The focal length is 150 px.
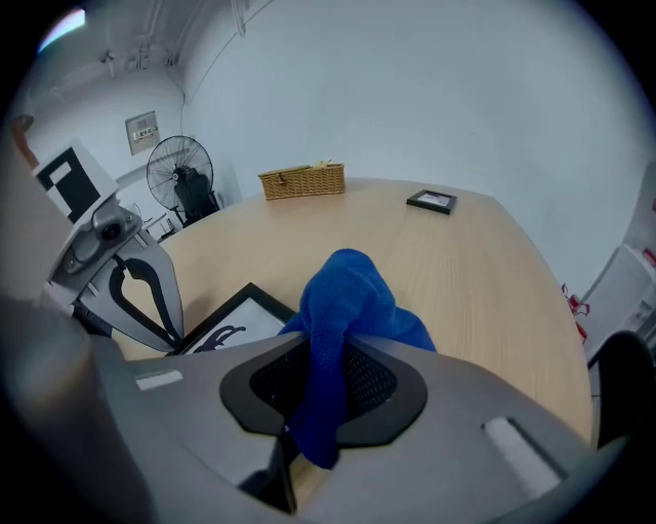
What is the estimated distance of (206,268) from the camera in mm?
237

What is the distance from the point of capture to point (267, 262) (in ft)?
0.759

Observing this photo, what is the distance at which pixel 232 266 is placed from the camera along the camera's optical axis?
0.233 m

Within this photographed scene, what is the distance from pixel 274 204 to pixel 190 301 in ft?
1.326

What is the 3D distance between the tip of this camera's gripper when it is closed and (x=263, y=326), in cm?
6.3

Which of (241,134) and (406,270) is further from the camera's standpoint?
(241,134)

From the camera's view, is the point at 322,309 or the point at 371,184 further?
the point at 371,184

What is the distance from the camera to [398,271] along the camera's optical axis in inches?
7.28

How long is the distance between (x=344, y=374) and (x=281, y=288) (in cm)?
12.5

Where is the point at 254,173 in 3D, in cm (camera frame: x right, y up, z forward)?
(-64.9, 73.7, 118.5)

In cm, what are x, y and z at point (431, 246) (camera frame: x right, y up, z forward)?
(16.3, 1.8, 22.1)

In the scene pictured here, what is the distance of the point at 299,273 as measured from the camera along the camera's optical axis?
0.203 metres

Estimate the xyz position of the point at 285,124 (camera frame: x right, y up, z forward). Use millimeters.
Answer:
(-270, 833, 772)

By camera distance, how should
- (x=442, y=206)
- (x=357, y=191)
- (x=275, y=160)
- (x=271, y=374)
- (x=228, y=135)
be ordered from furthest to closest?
(x=228, y=135)
(x=275, y=160)
(x=357, y=191)
(x=442, y=206)
(x=271, y=374)

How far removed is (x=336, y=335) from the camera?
0.297 ft

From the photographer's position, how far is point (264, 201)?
0.560m

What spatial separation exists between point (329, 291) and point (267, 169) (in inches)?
51.50

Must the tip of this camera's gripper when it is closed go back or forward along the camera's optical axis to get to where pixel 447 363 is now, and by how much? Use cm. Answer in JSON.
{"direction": "back", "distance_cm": 5.5}

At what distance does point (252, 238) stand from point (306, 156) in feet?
2.585

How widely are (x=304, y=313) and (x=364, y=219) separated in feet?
0.871

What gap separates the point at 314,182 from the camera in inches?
19.68

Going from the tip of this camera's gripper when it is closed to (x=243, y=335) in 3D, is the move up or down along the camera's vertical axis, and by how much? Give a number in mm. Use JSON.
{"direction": "down", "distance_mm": 21}

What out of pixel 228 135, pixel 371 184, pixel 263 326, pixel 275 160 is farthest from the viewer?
pixel 228 135

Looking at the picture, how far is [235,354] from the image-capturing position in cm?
6.1

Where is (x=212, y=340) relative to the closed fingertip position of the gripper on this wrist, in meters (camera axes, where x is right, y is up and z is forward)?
(-0.109, -0.030, 0.016)

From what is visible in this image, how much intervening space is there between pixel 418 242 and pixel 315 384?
0.241 meters

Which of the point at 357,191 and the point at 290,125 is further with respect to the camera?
the point at 290,125
